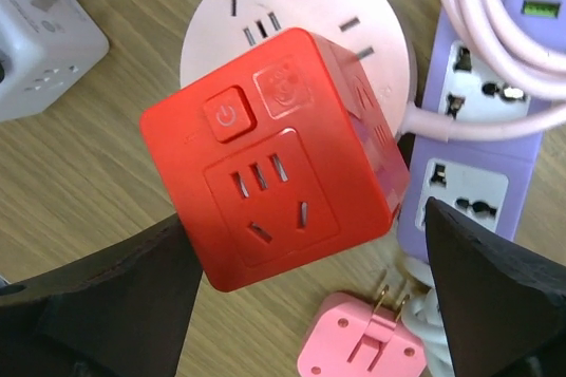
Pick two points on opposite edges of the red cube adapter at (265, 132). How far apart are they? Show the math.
Physical size ≈ 5.9 cm
Opposite edges: (233, 60), (322, 256)
Size in the image = √((322 - 233)² + (256 - 60)²) = 215 px
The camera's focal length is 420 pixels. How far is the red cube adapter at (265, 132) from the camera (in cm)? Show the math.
Distance from the camera = focal length · physical size / size in the image = 420 · 5.9 / 215 = 11.5 cm
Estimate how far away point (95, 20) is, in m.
0.207
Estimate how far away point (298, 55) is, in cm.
10.8
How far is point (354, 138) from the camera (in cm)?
11.0
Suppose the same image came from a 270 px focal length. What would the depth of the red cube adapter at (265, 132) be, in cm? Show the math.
Distance from the camera = focal length · physical size / size in the image = 270 · 5.9 / 215 = 7.4 cm
